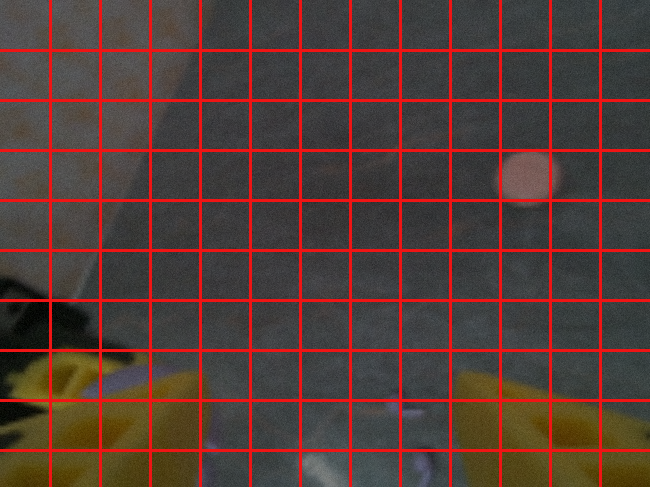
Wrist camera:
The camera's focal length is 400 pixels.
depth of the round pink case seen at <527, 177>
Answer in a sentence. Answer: The round pink case seen at <527, 177> sits 12.9 in from the camera.
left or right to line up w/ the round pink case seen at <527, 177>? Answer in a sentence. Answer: Relative to the gripper, the round pink case seen at <527, 177> is on the right.
